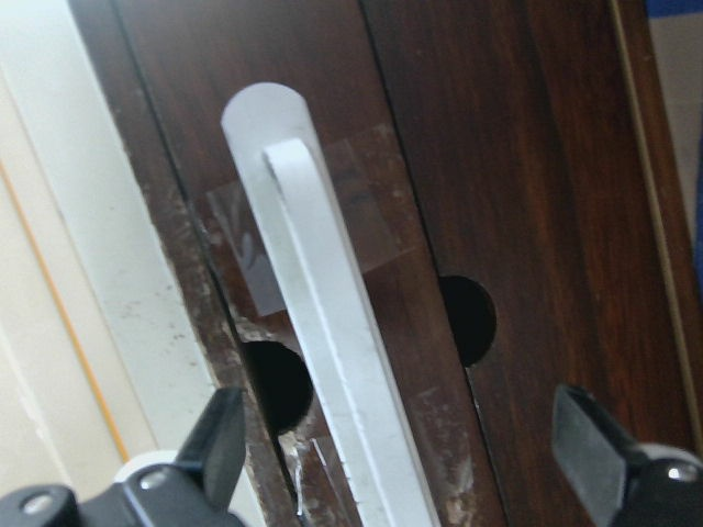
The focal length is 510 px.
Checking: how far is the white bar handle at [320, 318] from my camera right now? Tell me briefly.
About 166 millimeters from the camera.
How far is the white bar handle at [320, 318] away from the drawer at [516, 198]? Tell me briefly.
~93 millimeters
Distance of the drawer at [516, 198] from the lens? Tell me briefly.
The camera is 202 millimeters from the drawer at [516, 198].
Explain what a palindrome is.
A palindrome is a word or phrase that reads the same forwards and backwards, such as "level".
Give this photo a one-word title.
Handle
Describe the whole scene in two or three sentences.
A long white handle is attached to a dark brown wooden front, with clear tape around it. Two dark rounded cutouts appear along the seams of the wood, and a pale surface lies to the left. The dark gripper fingers reach in from the bottom corners.
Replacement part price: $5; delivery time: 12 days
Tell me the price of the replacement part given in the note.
$5
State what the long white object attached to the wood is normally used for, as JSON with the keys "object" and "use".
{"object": "handle", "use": "pulling something open or closed"}
